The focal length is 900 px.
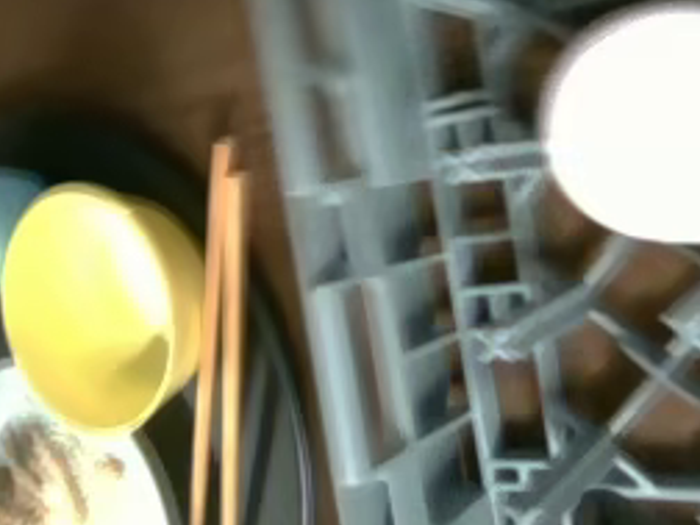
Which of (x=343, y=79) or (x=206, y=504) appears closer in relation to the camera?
(x=343, y=79)

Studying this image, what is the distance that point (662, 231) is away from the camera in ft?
0.80

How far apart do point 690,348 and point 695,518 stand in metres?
0.06

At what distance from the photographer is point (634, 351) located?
33.7cm

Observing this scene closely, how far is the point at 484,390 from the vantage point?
0.37m

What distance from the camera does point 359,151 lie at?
1.059 ft

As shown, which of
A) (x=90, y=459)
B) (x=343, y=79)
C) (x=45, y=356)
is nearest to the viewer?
(x=343, y=79)

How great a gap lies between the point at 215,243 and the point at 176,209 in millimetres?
41

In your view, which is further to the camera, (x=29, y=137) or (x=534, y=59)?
(x=29, y=137)

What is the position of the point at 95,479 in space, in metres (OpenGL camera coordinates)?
(-0.142, -0.121, -0.495)

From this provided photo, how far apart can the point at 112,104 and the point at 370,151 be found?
19.9 centimetres

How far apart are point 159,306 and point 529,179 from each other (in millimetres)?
208

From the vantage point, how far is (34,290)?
452 millimetres

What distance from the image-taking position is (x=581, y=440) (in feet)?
1.16

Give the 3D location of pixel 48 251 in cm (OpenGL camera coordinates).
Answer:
(-15.5, 0.5, -44.7)

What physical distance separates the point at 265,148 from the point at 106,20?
122 millimetres

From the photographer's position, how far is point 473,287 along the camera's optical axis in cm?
36.3

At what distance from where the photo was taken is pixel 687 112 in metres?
0.23

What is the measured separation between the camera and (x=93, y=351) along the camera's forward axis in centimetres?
46.4

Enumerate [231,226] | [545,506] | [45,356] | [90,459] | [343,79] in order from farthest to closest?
[90,459], [45,356], [231,226], [545,506], [343,79]

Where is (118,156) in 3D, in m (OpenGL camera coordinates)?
(-0.122, 0.055, -0.458)

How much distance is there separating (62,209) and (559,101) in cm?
27.6

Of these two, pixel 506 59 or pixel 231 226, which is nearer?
pixel 506 59
